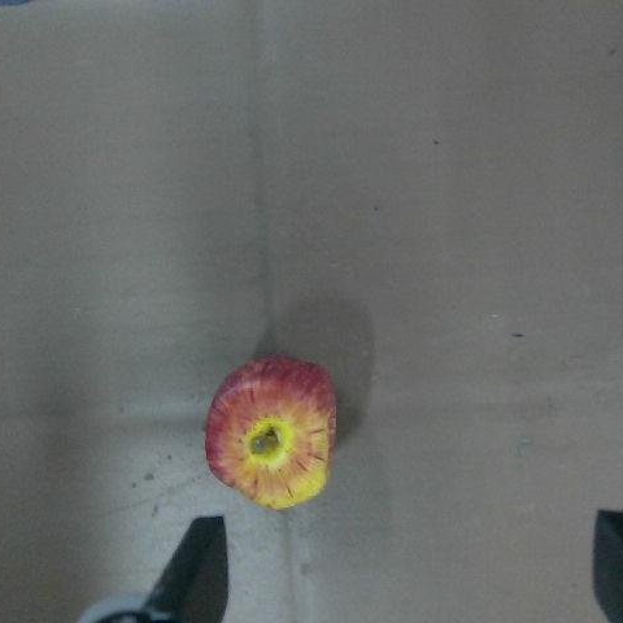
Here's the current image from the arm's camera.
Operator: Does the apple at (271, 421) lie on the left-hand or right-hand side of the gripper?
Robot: Going by the photo, left.
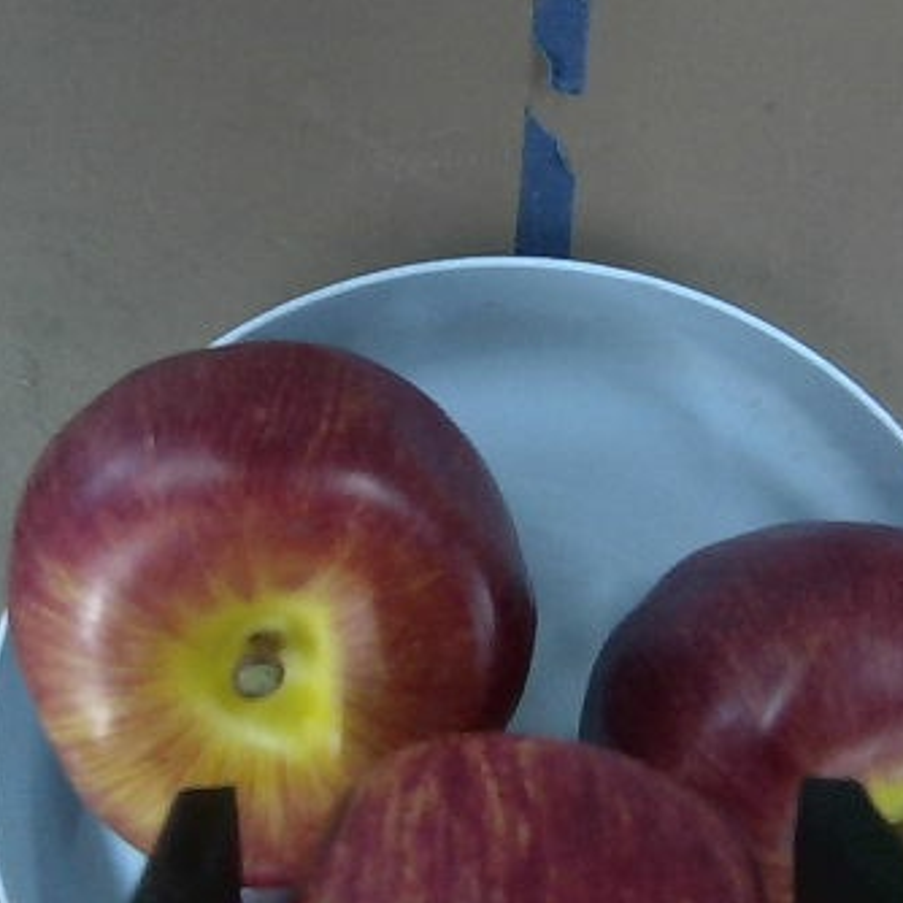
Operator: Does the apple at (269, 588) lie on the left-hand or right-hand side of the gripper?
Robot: Going by the photo, left.
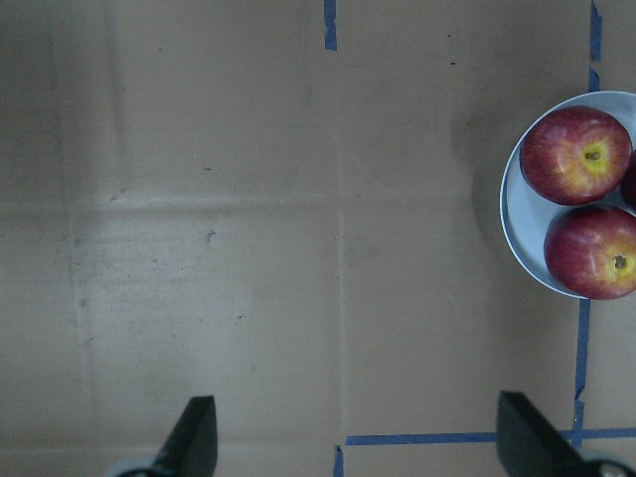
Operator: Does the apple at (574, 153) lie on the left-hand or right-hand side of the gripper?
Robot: Going by the photo, right.
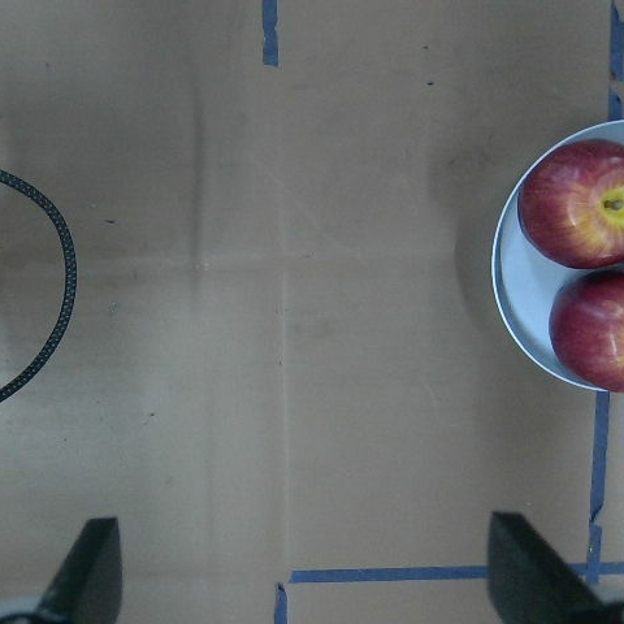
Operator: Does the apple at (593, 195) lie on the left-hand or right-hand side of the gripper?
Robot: Going by the photo, right.
